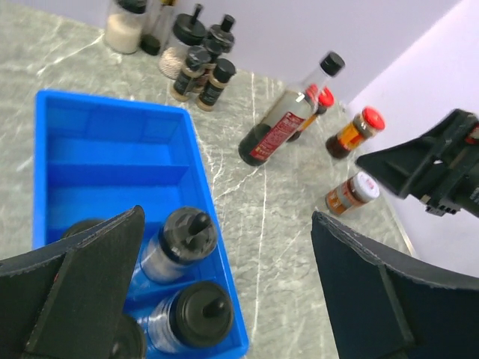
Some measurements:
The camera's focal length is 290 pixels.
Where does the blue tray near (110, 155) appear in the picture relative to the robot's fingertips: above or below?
Above

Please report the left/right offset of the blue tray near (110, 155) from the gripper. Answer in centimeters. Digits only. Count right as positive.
-19.2

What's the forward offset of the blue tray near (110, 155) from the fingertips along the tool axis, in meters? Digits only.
0.229

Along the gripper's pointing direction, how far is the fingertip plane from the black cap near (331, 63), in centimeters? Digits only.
31.5

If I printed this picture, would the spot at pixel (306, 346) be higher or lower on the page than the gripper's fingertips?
Lower

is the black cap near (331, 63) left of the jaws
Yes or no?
No

